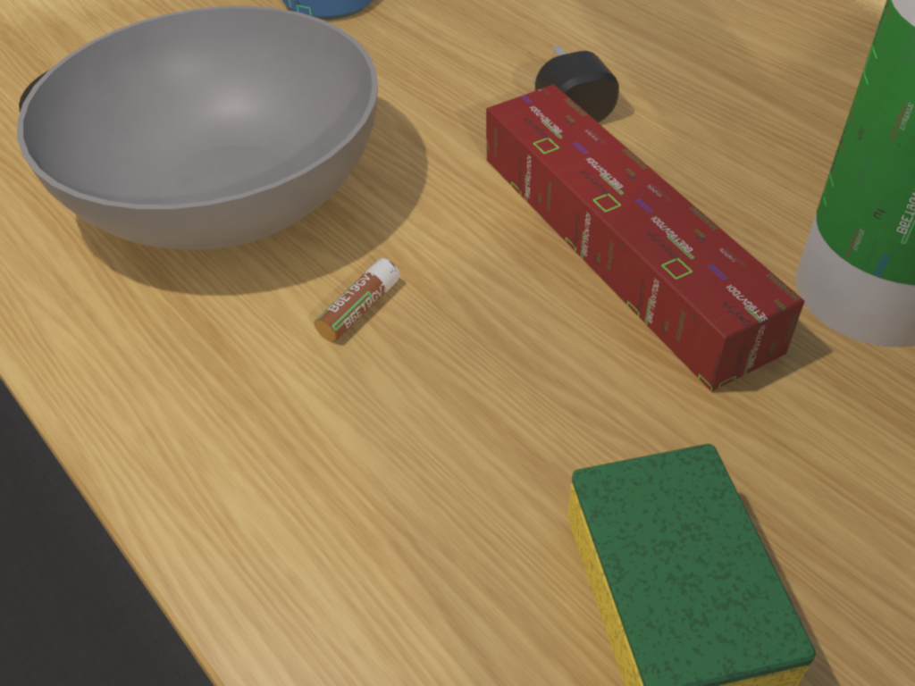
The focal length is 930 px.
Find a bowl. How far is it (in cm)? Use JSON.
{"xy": [202, 125], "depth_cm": 55.4}
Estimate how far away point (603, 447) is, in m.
0.399
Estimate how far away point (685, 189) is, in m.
0.514
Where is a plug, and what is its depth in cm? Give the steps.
Location: (581, 81)
Edges: (546, 62), (618, 98)
Apparent size = sqrt((618 - 546)^2 + (98 - 62)^2) = 80 px
Physical size: about 4.7 cm
Depth = focal length * physical size / apparent size = 930 * 4.7 / 80 = 54.6 cm
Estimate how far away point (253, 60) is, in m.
0.553
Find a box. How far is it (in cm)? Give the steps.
Location: (642, 238)
Edges: (595, 271), (677, 190)
Apparent size = sqrt((677 - 595)^2 + (271 - 190)^2) = 115 px
Physical size: about 5.6 cm
Depth = focal length * physical size / apparent size = 930 * 5.6 / 115 = 45.3 cm
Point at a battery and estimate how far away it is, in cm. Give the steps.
Location: (356, 300)
Edges: (320, 335), (393, 264)
Apparent size = sqrt((393 - 320)^2 + (335 - 264)^2) = 102 px
Physical size: about 5.2 cm
Depth = focal length * physical size / apparent size = 930 * 5.2 / 102 = 47.4 cm
